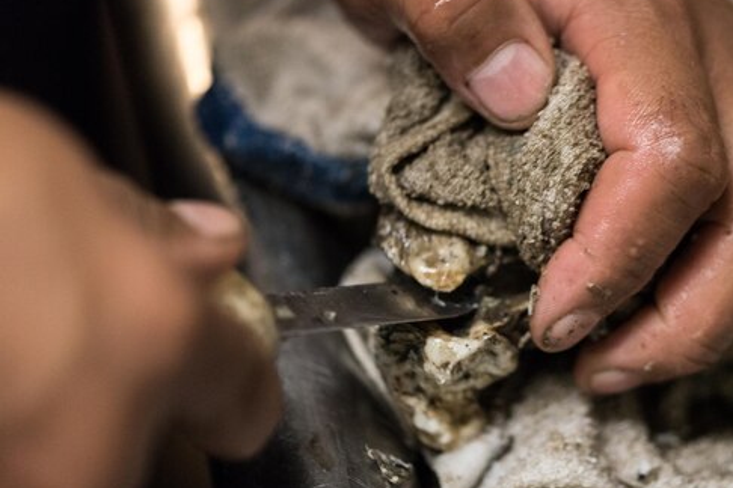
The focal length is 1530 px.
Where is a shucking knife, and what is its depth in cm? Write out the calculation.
Location: (337, 306)
Opposite edges: (222, 306), (475, 306)
Apparent size = 475 - 222 = 253 px
Actual size ≈ 6.2 cm
Depth = focal length × actual size / apparent size = 1530 × 6.2 / 253 = 37.5 cm
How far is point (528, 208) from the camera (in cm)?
38.5
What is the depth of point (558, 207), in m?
0.381
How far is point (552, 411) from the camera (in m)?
0.417
